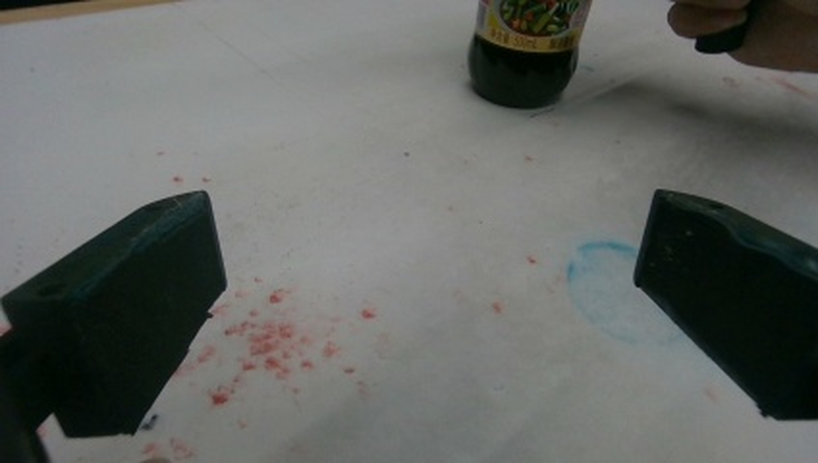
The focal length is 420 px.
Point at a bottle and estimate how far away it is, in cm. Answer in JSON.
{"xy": [523, 53], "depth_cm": 23.0}
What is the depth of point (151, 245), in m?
0.066
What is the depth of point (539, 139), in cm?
23.2
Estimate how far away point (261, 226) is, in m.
0.170
